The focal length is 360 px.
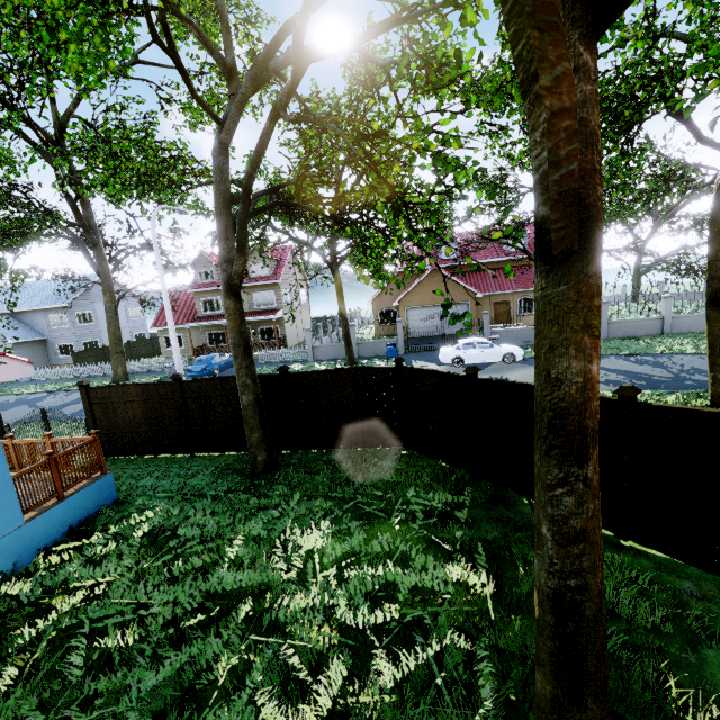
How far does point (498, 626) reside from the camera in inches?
190

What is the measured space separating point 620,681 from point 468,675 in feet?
5.22

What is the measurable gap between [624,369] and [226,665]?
1847 centimetres

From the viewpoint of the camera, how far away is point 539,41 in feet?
6.53

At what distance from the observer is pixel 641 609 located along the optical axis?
466 centimetres

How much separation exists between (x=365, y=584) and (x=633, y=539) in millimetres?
4414

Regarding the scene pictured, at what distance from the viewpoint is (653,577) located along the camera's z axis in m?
5.25

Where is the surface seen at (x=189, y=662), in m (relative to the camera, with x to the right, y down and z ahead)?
(-2.21, 3.92, 4.68)

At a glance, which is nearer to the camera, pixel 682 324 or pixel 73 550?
pixel 73 550

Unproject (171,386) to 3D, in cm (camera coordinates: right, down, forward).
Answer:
(-575, 81, 1099)

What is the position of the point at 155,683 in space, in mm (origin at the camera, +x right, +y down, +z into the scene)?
(-2435, 3857, 4293)

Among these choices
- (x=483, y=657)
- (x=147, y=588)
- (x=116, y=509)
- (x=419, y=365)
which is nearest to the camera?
(x=483, y=657)

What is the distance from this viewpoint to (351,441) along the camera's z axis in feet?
34.4

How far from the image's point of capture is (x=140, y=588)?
18.9ft

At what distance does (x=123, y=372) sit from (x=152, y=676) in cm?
2644

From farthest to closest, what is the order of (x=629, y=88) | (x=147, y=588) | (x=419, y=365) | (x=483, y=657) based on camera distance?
(x=419, y=365) > (x=629, y=88) > (x=147, y=588) > (x=483, y=657)

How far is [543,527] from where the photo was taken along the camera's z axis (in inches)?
112

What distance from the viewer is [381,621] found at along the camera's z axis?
4.81 metres

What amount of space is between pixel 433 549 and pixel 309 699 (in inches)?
116

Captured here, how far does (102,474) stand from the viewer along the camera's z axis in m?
8.60

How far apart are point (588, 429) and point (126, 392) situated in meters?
12.5

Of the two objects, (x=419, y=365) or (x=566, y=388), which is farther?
(x=419, y=365)

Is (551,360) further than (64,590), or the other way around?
(64,590)
